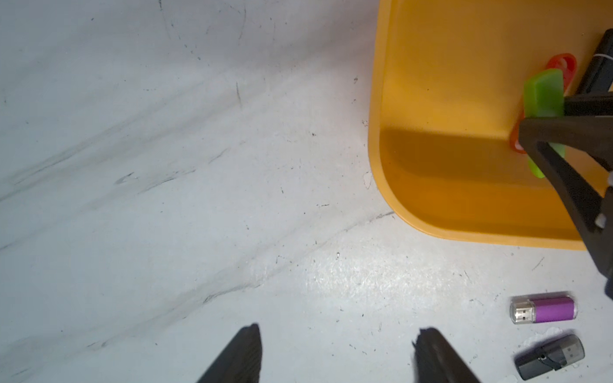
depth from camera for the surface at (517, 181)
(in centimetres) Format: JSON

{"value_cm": 19.5}

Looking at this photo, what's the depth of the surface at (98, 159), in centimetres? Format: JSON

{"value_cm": 23.7}

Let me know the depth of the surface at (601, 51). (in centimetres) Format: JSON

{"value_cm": 16.3}

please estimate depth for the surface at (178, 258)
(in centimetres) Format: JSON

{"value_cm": 24.9}

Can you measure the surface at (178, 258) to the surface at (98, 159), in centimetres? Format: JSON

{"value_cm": 9.0}

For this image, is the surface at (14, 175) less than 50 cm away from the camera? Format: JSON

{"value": true}

